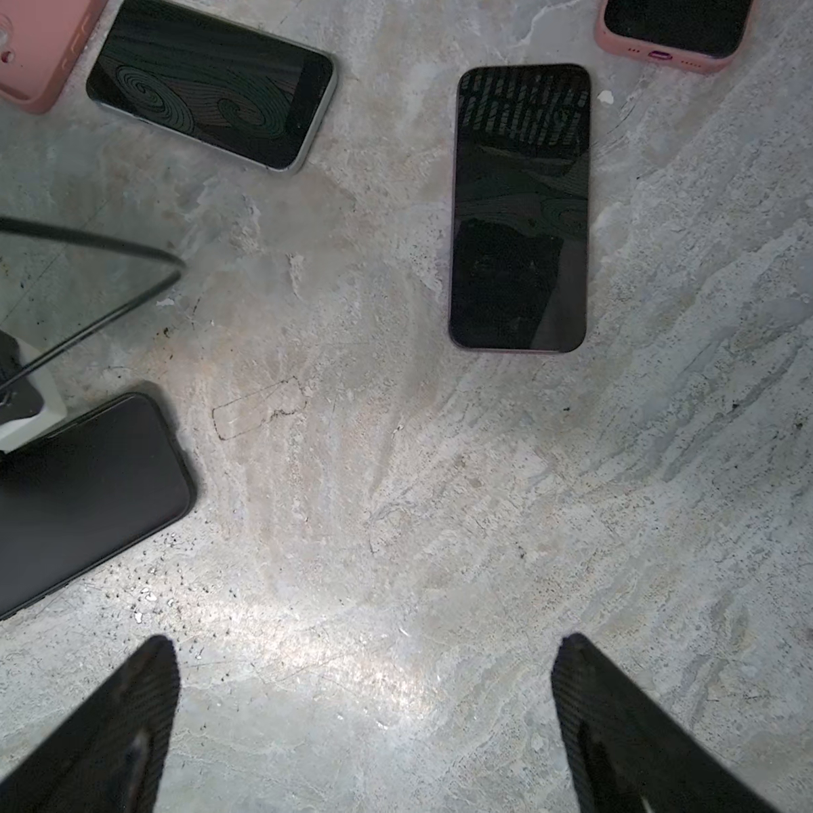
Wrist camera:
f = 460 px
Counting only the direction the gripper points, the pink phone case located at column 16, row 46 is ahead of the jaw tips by 30 centimetres.
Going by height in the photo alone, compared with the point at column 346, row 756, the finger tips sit higher.
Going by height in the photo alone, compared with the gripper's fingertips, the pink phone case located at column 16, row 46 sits higher.
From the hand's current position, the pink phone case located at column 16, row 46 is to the left.
